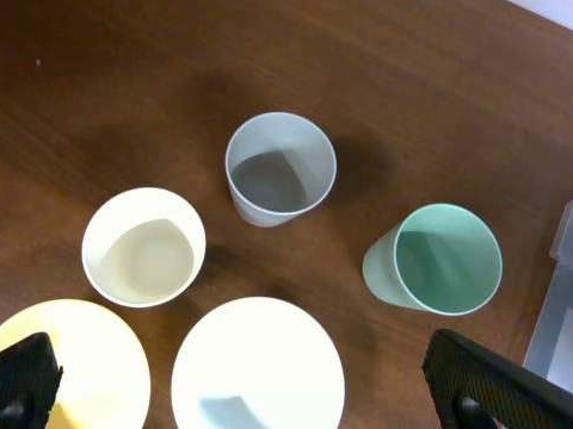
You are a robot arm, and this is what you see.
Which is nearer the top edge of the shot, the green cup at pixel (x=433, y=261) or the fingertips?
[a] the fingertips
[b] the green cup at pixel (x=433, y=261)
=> b
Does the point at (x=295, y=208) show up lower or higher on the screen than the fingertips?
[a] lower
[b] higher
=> b
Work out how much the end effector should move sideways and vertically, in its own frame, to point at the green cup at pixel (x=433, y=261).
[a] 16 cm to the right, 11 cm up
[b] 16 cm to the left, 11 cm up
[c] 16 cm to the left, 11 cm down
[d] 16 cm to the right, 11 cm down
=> d
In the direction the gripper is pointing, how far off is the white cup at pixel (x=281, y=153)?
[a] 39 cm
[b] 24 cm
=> b
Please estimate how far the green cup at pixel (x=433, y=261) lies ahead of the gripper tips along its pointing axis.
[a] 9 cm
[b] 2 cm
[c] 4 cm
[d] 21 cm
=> d
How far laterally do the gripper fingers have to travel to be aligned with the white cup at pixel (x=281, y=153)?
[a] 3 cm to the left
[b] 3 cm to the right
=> b
